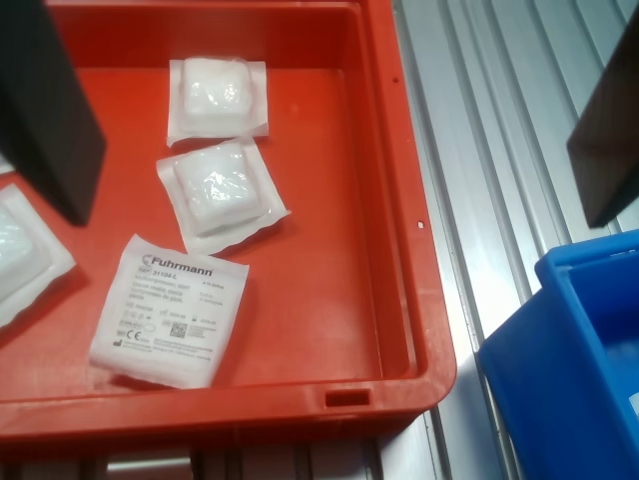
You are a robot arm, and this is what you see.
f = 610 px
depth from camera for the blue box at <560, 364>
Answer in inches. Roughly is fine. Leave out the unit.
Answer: 12
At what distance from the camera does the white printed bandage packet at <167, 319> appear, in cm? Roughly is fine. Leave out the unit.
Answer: 35
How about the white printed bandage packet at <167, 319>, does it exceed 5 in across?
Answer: no
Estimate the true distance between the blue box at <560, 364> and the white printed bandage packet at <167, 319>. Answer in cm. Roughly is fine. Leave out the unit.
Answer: 21
